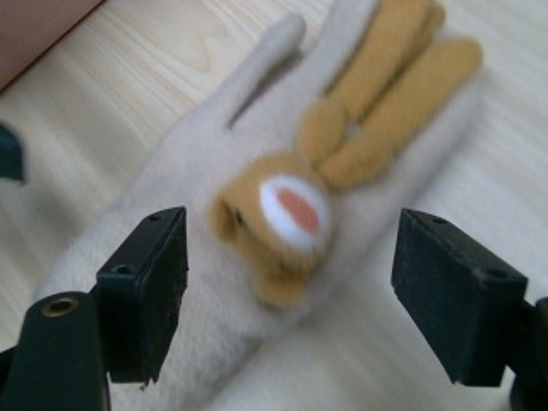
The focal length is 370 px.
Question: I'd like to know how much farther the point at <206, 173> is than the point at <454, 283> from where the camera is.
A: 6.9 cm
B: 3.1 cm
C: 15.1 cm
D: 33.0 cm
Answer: A

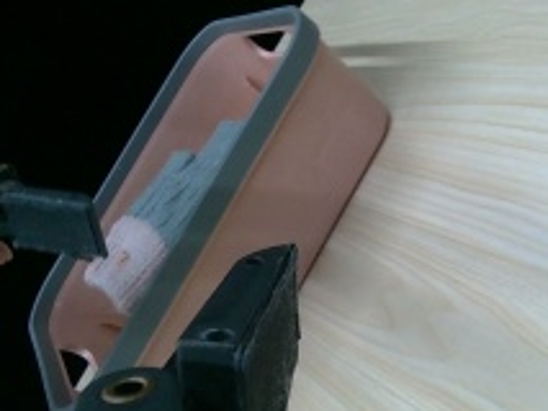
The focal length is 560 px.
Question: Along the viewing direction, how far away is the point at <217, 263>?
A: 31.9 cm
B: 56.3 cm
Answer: A

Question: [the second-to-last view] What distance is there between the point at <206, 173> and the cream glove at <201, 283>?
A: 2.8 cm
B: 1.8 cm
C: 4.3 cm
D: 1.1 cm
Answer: C

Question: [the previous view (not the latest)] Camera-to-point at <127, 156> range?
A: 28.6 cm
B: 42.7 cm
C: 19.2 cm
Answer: C

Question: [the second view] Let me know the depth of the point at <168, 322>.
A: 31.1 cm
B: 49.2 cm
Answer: A

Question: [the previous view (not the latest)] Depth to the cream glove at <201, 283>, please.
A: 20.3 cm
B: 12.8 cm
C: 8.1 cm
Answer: B

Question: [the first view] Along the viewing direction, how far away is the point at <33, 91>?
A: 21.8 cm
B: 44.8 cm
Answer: A

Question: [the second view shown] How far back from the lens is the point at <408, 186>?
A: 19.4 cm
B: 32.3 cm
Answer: B

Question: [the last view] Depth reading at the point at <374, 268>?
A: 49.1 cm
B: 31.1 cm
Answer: B

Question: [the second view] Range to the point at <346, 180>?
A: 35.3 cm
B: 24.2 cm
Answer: A

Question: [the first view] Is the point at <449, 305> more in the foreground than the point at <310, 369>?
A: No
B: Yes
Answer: B

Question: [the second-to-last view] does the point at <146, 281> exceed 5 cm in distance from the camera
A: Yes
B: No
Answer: A

